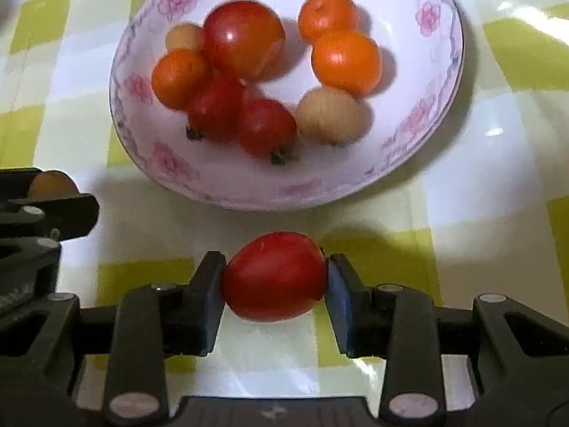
Moving at the same steady speed straight from the camera, which could the gripper reach last, the red tomato seen at (274, 280) or the tan fruit seen at (331, 116)?
Answer: the tan fruit
If the image is read out row by row starting from the top, is the red tomato seen at (274, 280) reached before the tan fruit seen at (331, 116)?
Answer: no
